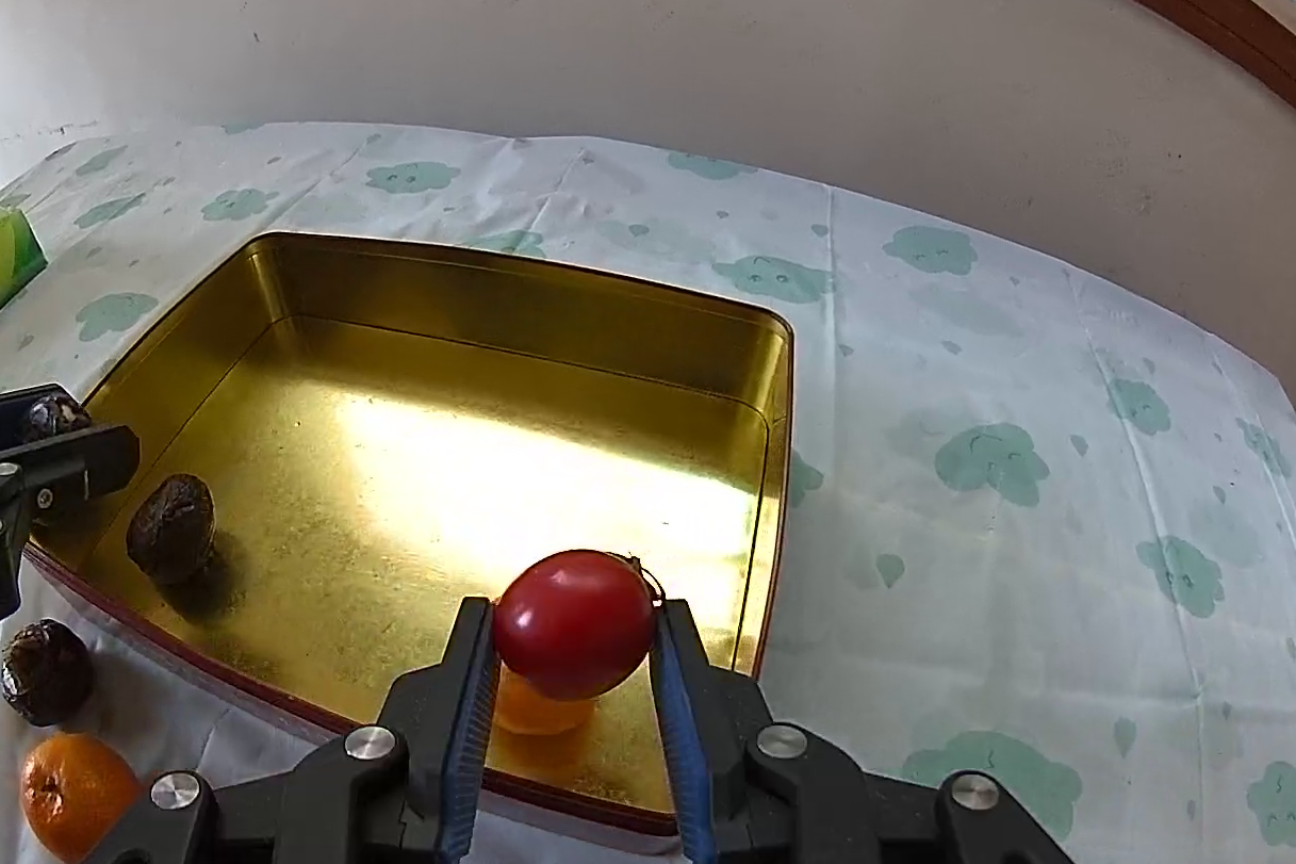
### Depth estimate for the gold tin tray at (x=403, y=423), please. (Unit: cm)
25.4

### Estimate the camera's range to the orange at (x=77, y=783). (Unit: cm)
12.4

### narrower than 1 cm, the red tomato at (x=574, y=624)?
No

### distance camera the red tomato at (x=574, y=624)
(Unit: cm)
10.7

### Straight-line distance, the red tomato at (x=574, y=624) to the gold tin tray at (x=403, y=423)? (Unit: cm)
16.7

